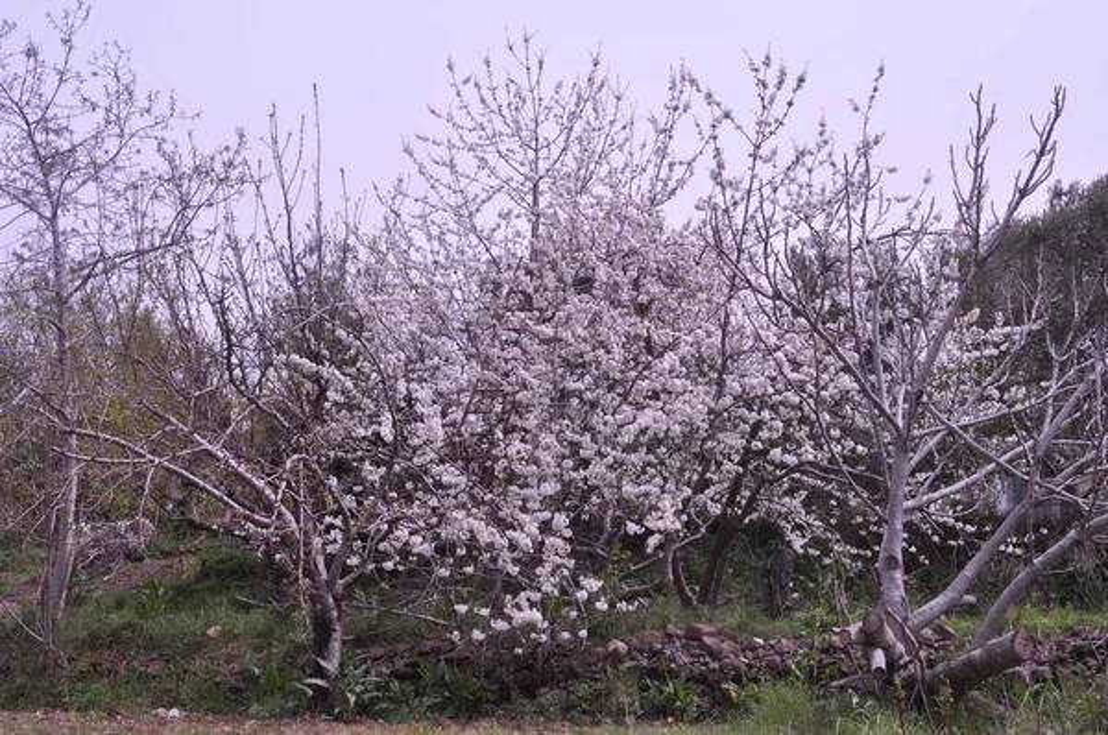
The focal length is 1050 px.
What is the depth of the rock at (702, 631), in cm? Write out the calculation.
Opposite edges: (684, 633), (719, 633)
Actual span ≈ 23.8 cm
Span in the image = 719 − 684 = 35 px
Distance from the camera = focal length × actual span ÷ span in the image = 1050 × 23.8 ÷ 35 = 714.0 cm
